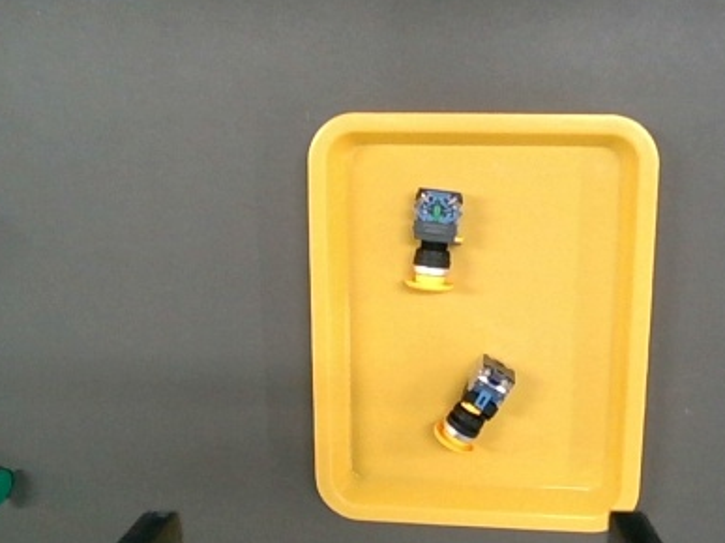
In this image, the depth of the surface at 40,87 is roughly 0.632 metres.
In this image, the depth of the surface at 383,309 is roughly 0.603 metres.
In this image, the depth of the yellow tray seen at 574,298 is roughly 0.574 metres.
